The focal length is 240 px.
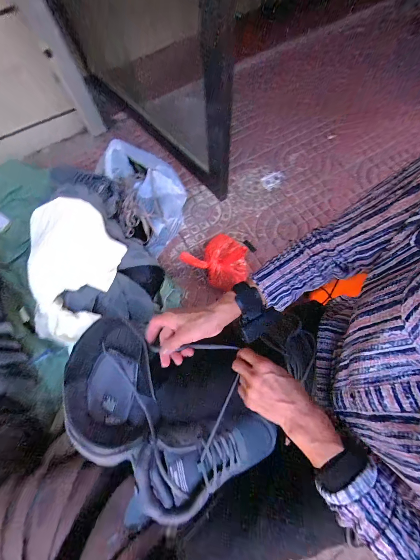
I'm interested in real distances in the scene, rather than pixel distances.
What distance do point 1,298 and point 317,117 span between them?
1.46 m

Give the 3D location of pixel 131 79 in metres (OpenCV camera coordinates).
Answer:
(-0.277, -0.705, 0.836)

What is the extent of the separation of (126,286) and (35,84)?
2.756 feet

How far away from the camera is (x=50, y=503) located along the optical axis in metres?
0.45

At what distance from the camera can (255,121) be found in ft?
3.09

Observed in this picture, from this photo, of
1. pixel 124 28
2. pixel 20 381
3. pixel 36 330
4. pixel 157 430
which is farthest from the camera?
pixel 36 330

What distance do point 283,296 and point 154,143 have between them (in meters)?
1.01

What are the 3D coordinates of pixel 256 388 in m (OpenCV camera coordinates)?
(0.062, 0.146, 0.320)

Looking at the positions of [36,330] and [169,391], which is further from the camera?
[36,330]

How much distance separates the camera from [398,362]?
220 mm

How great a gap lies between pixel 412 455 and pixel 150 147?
1.26 meters

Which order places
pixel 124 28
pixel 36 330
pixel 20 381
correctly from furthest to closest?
pixel 36 330, pixel 20 381, pixel 124 28

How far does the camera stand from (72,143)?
1087 millimetres

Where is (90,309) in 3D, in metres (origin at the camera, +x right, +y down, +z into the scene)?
(-0.369, 0.091, 0.731)

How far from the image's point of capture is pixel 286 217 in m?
0.98

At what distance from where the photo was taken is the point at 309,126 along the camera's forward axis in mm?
1122

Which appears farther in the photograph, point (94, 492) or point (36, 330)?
point (36, 330)

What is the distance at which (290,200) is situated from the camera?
101.5cm

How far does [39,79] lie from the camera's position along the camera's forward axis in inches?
34.11

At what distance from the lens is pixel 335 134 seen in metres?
1.12

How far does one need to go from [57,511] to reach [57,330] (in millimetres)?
438

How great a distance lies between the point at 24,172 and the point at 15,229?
1.180ft

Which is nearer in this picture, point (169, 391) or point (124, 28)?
point (169, 391)
